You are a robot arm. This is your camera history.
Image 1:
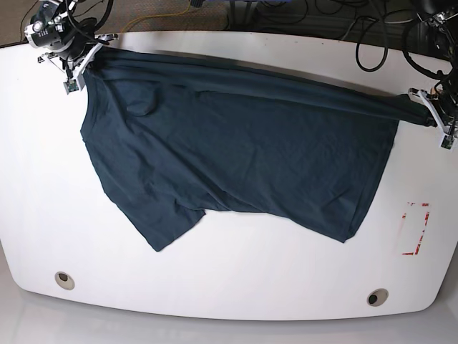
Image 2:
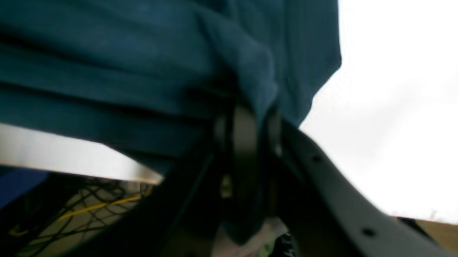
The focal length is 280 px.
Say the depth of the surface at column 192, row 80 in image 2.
13.1cm
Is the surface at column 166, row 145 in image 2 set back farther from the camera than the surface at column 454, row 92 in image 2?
nope
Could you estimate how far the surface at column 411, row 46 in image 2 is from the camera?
15.1cm
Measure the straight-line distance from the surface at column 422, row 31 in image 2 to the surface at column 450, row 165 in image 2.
9.2cm
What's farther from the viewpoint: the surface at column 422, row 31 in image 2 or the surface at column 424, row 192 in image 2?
the surface at column 424, row 192 in image 2
